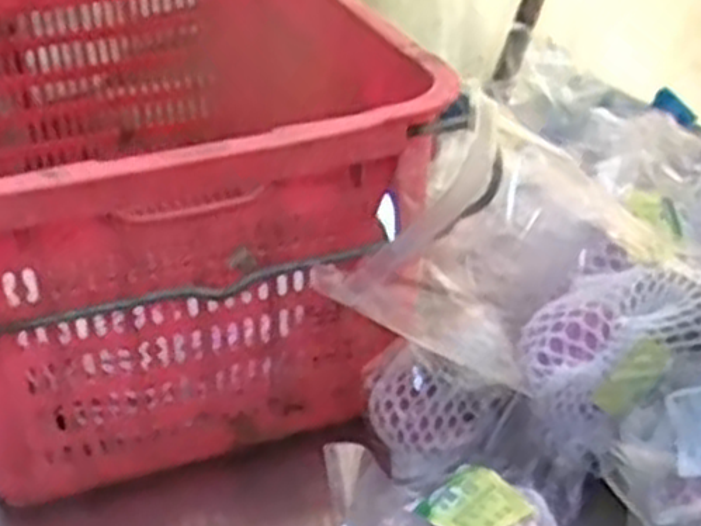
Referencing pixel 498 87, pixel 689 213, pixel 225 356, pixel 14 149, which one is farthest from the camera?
pixel 498 87

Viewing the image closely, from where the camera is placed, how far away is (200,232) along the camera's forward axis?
0.748 metres

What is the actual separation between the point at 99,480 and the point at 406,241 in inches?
12.01

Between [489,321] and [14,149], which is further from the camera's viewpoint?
[14,149]

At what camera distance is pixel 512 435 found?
85.1 cm

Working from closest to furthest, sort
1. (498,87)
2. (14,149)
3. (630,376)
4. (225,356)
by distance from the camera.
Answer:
(630,376) < (225,356) < (14,149) < (498,87)

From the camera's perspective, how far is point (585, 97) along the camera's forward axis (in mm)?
1417

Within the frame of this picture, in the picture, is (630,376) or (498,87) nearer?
(630,376)

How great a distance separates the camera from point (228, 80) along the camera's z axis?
1234mm

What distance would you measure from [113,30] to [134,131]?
12.7 cm

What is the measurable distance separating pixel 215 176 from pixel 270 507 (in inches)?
11.86

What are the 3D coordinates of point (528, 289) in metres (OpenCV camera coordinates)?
(0.149, 0.022, 0.892)

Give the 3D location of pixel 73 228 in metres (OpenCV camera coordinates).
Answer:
(-0.181, -0.023, 0.697)

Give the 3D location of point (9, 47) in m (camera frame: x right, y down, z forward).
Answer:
(-0.384, -0.242, 1.199)

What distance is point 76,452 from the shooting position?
2.683 feet

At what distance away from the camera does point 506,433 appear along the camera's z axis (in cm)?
85.4

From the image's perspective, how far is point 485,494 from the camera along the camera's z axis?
69.6 centimetres

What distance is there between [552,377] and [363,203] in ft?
0.602

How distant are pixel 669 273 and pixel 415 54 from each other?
258 mm

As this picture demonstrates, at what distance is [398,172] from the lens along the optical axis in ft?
2.489

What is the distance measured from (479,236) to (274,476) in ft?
0.851

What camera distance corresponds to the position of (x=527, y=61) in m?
1.432

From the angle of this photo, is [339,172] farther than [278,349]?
No
